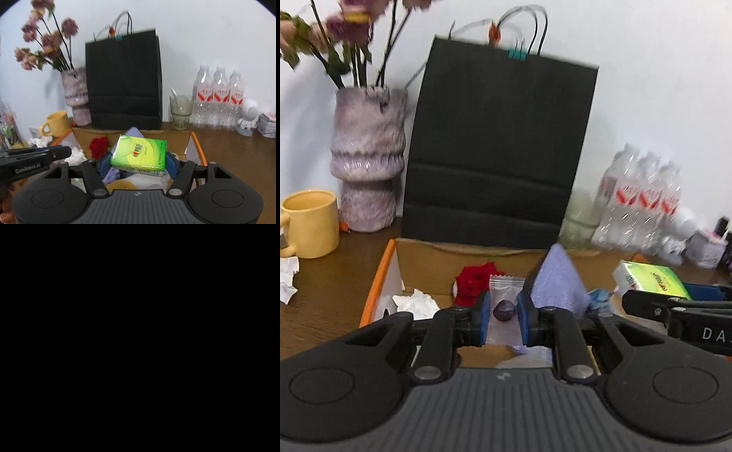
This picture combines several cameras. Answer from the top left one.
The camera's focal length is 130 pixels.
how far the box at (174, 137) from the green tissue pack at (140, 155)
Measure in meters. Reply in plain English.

The estimated distance from the green tissue pack at (140, 155) to the box at (174, 137) is 0.181 m.

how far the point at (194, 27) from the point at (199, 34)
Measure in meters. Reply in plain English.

The estimated distance from the point at (199, 34) to the point at (194, 27) is 0.031 m.

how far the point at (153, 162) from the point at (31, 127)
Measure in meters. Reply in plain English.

The estimated distance from the point at (31, 127) to the point at (153, 162) is 1.290 m.

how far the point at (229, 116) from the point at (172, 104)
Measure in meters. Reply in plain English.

The estimated distance from the point at (172, 104) to the point at (229, 116) is 0.228 m.

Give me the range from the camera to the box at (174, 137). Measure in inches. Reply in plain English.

From where the picture was taken, the box at (174, 137) is about 11.5 in away.

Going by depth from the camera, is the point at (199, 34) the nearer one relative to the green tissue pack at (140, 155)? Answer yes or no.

no

